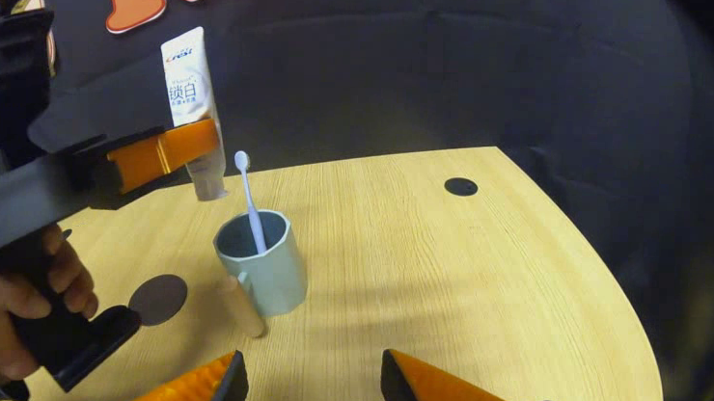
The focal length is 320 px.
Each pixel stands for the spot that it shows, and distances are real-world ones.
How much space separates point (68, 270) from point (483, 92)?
1.829 ft

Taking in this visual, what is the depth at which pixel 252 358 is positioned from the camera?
23.3 centimetres

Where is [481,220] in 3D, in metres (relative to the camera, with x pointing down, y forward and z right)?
(0.026, 0.385, 0.166)

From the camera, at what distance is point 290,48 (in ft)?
1.26

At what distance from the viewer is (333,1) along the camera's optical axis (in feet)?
1.11

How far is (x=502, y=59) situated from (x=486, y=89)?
0.218ft

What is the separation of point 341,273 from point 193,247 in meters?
0.22

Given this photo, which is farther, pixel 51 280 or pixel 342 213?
pixel 342 213

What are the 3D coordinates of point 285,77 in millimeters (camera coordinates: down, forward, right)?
(-210, 419, -99)

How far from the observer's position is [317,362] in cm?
23.0

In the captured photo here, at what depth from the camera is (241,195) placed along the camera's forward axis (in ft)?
1.62

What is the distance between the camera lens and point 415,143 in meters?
0.53

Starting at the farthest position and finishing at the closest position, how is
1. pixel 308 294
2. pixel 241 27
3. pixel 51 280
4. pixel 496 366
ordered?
pixel 241 27 > pixel 308 294 > pixel 496 366 > pixel 51 280

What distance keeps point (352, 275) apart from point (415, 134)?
31.4 cm

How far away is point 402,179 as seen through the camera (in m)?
0.49

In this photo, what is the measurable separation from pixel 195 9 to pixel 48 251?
16.15 inches

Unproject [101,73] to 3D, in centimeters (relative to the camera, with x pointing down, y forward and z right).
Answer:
(-26.3, 34.5, -41.0)

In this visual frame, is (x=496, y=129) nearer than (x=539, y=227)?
No

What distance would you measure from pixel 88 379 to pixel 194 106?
1.120 feet

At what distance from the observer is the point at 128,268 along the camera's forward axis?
0.34 m

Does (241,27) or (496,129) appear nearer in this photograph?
(241,27)

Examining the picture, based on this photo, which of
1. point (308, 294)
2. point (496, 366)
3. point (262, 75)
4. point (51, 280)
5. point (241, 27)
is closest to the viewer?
point (51, 280)

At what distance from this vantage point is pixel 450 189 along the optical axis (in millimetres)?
450
